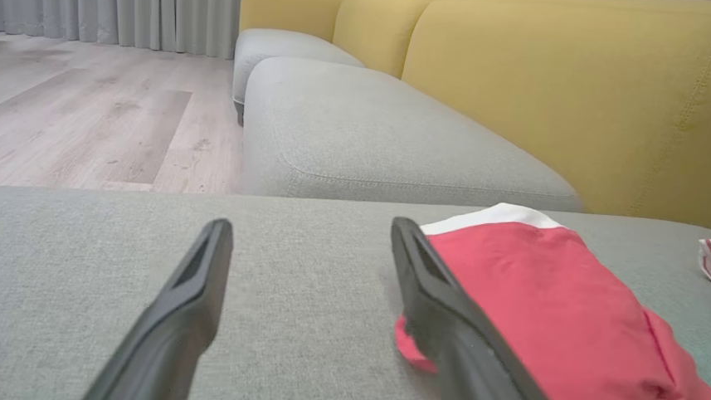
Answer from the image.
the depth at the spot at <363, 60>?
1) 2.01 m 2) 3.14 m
1

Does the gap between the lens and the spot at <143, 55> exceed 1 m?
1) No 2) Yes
2

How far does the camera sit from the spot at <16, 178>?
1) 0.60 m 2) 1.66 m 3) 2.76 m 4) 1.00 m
4

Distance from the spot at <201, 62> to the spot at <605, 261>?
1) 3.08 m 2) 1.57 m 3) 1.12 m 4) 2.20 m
1

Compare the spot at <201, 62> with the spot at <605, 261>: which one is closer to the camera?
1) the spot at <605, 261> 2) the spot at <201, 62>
1

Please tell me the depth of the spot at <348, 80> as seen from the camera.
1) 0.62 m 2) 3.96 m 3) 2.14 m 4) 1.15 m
4

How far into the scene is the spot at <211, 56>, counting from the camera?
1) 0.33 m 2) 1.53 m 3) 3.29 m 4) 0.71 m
3

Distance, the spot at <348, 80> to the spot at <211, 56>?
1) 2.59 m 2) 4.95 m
1

